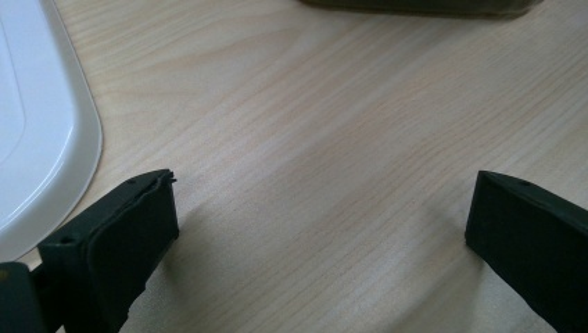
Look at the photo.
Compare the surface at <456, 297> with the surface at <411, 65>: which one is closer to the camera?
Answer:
The surface at <456, 297>
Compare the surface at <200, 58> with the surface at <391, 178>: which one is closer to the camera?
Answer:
The surface at <391, 178>
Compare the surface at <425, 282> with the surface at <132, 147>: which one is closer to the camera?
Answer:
The surface at <425, 282>
